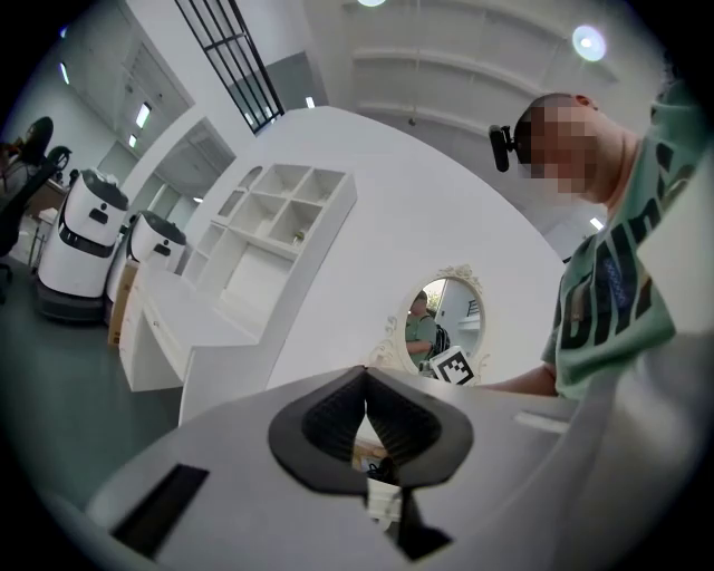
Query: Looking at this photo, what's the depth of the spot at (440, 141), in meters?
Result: Approx. 3.637 meters
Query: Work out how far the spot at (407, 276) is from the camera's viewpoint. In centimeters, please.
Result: Approx. 101.0 centimeters
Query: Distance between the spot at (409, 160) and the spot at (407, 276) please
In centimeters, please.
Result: Approx. 111.6 centimeters
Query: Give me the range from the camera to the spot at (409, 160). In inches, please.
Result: Approx. 50.6 inches
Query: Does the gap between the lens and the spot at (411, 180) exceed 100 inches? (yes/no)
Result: No
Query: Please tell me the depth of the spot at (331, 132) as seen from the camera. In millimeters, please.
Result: Approx. 1557 millimeters
